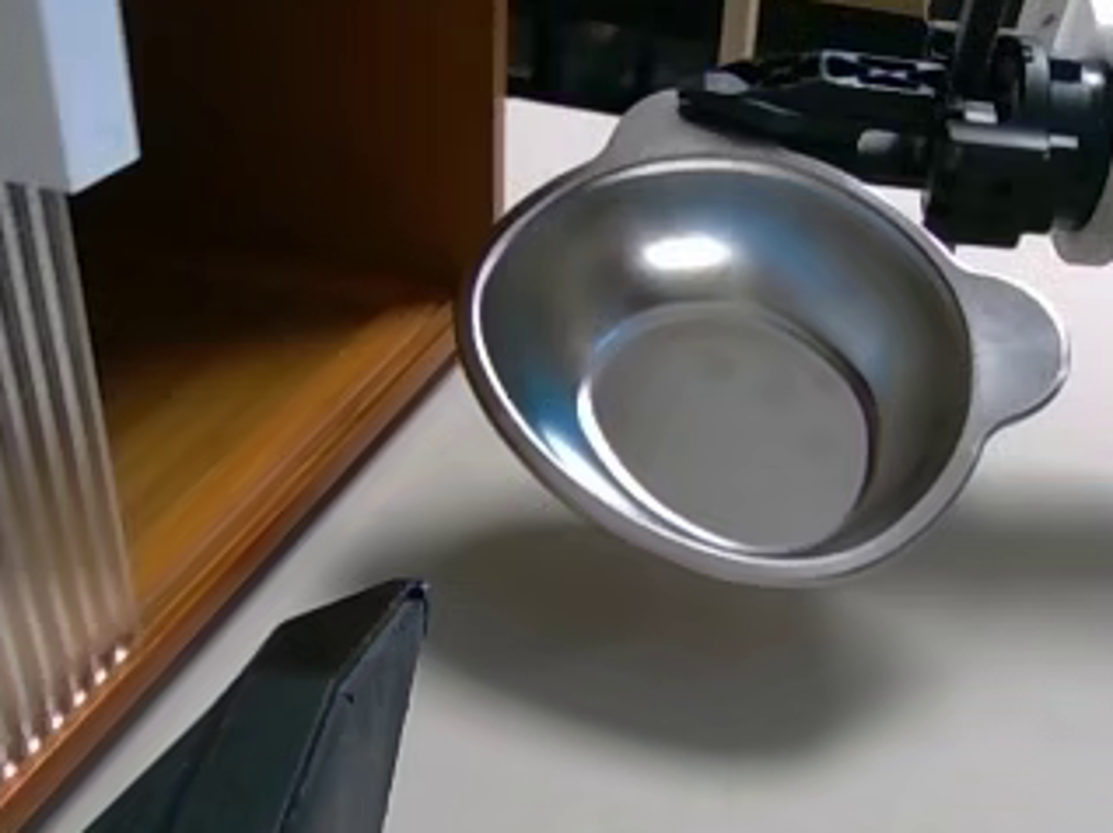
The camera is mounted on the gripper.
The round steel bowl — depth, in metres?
Approx. 0.384 m.

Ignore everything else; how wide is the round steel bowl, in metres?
Approx. 0.136 m.

